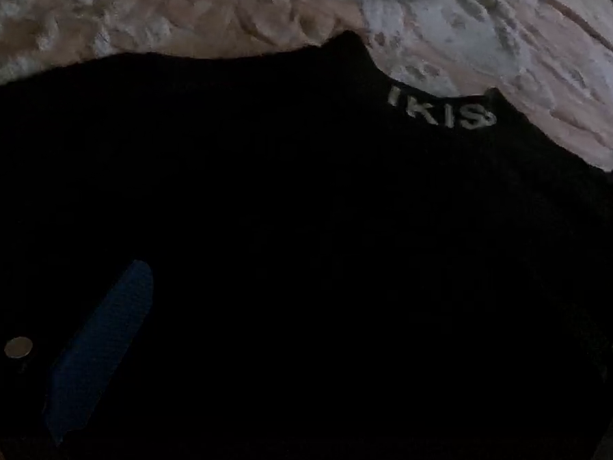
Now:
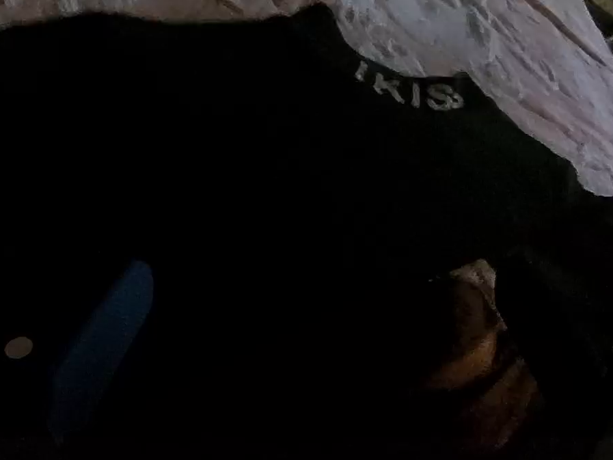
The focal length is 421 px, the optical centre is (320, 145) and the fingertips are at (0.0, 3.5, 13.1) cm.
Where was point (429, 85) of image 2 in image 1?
[461, 105]
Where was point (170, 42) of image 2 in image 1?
[204, 81]
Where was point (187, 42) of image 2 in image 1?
[222, 79]
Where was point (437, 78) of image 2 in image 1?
[469, 97]
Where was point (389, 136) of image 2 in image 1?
[422, 160]
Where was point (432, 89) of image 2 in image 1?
[464, 109]
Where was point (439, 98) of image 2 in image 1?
[471, 117]
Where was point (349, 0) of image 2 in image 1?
[378, 23]
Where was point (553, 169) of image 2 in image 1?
[587, 179]
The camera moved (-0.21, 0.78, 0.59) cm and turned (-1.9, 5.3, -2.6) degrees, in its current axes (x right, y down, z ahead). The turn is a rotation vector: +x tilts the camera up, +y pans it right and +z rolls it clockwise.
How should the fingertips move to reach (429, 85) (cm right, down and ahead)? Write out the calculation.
Match in image 1: (461, 105)
Lens distortion: small
With the camera's turn undone = (461, 105) rotated by (1.9, -5.3, 2.6) degrees = (421, 98)
Shift in y = 98 − 85 = 13 px
Pixels from centre = 98 − 145 = -47 px
Depth = (focal length × move down − pixels from centre × move ahead) / shift = (421 × 0.78 − (-47) × 0.59) / 13 = (328.38 − (-27.73)) / 13 = 356.11 / 13 = 27.4 cm
Right of the camera ≈ 7.3 cm
Down from the camera ≈ -4.1 cm
Offset = (right, down, depth) − fingertips = (7.3, -4.1, 27.4) − (0.0, 3.5, 13.1) = (7.3, -7.6, 14.3) cm
Between the fingers? no
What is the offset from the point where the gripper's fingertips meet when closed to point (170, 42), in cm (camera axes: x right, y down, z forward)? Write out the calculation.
Match in image 1: (204, 81)
Lens distortion: too large to triangulate
Estimated depth ≈ 20.2 cm
Right of the camera ≈ -7.7 cm
Down from the camera ≈ -5.3 cm
Offset = (right, down, depth) − fingertips = (-7.7, -5.3, 20.2) − (0.0, 3.5, 13.1) = (-7.7, -8.8, 7.1) cm
Between the fingers? no
